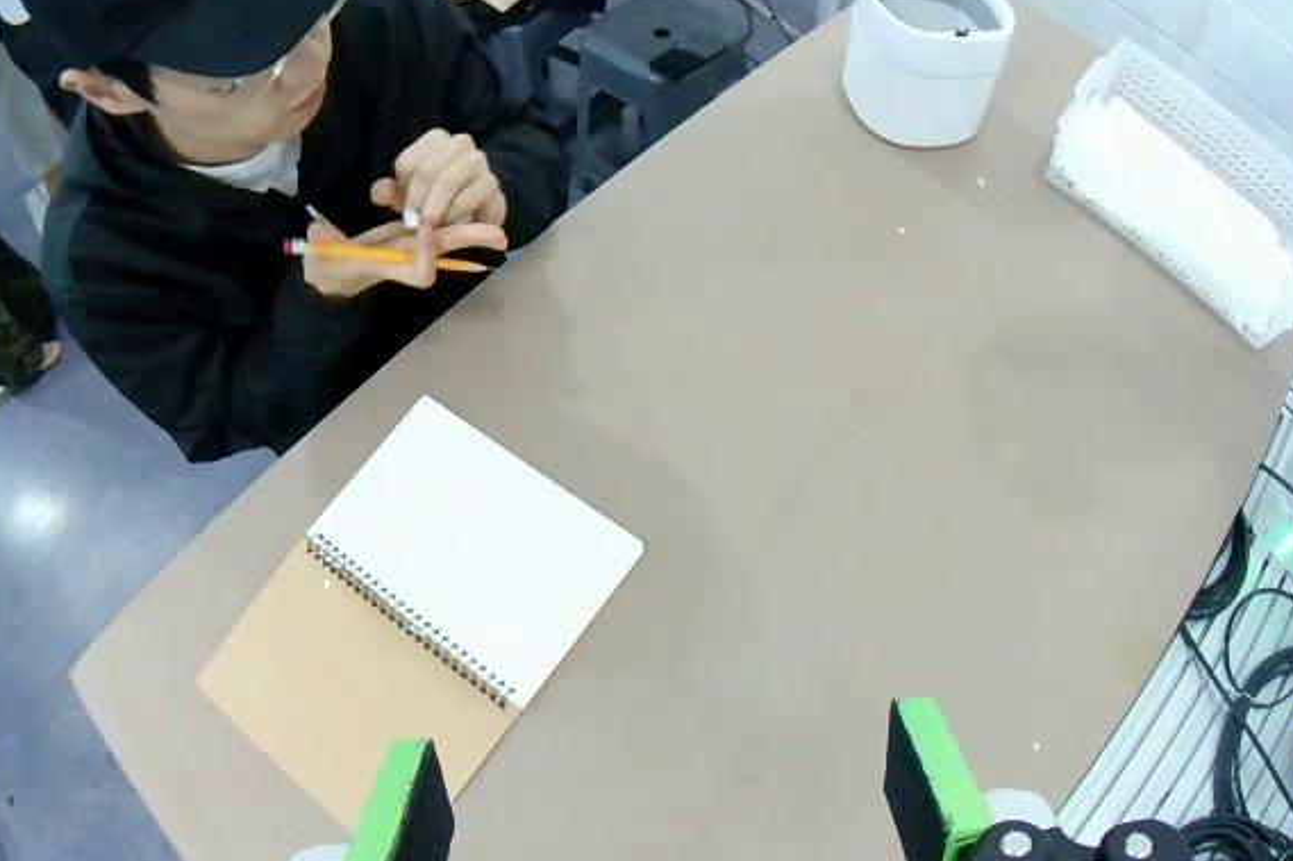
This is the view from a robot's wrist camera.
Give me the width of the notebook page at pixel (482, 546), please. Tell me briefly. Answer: Best guess: 13.3cm.
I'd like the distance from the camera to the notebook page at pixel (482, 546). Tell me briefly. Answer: The depth is 57.7cm.
